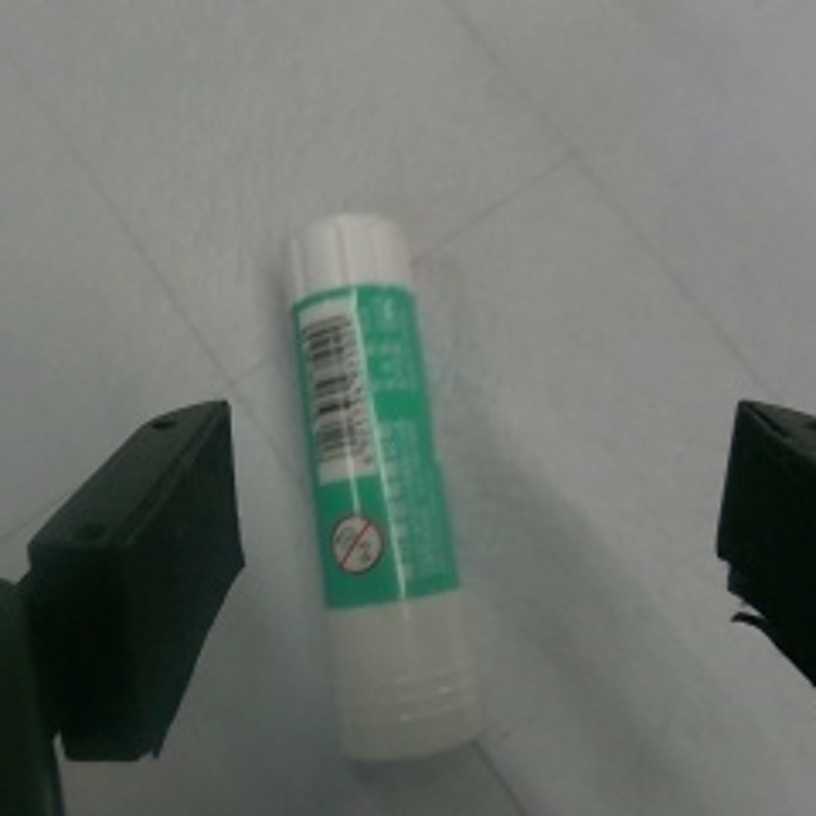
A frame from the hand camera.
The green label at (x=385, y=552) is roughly 2 centimetres across.
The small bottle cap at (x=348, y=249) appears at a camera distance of 14 centimetres.
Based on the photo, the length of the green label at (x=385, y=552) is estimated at 6 centimetres.
